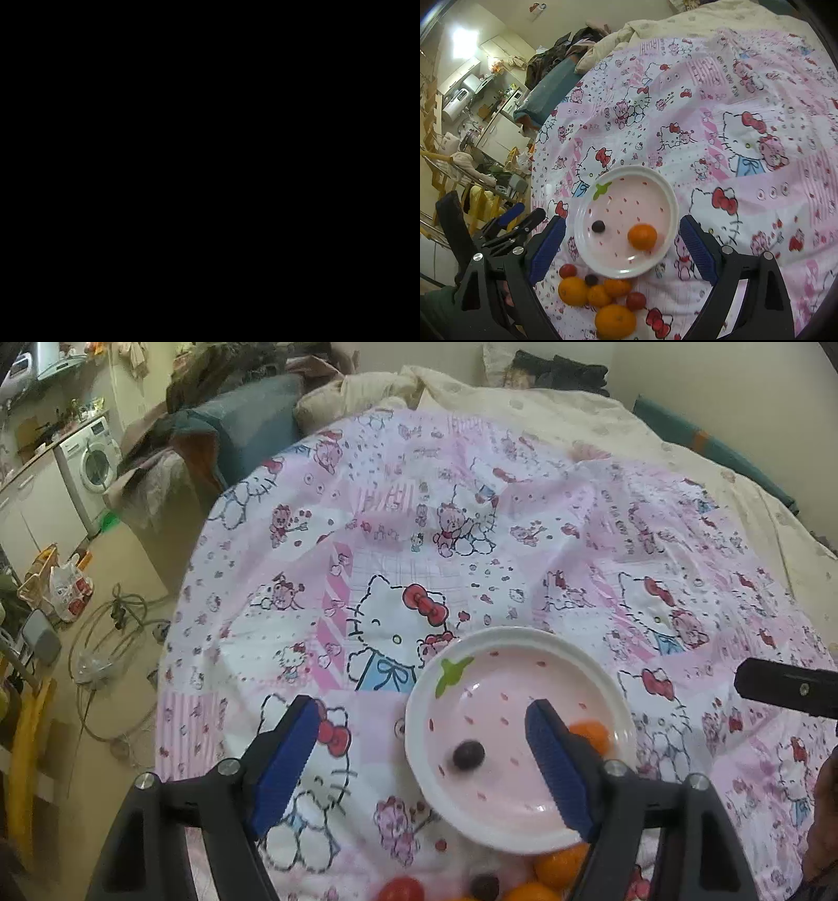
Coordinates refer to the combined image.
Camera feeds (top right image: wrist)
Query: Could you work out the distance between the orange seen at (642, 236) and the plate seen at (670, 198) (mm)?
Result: 73 millimeters.
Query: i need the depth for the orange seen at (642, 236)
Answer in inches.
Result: 8.1 inches.
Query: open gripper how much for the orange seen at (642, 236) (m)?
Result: 0.042 meters.
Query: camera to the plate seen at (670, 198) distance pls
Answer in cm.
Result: 23.8 centimeters.
